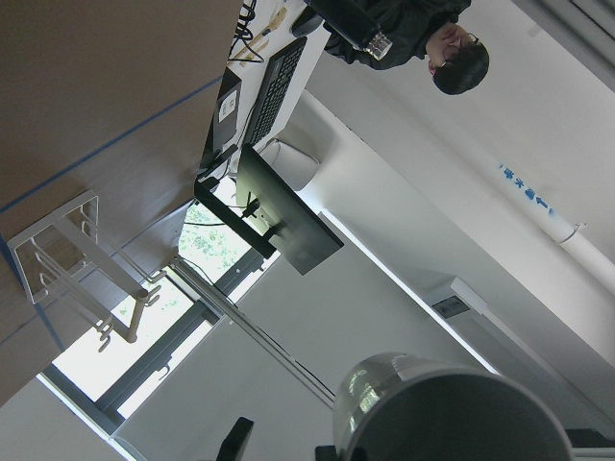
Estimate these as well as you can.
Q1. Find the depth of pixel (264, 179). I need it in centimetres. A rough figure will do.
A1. 103 centimetres

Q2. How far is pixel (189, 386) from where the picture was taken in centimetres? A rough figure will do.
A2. 232 centimetres

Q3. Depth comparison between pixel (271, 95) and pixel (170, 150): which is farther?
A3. pixel (271, 95)

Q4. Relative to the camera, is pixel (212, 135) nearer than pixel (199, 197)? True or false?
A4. true

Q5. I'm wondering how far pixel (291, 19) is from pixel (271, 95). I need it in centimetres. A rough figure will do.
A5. 26 centimetres

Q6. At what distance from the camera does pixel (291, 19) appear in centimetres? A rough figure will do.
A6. 106 centimetres

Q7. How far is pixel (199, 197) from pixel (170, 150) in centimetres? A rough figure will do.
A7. 43 centimetres

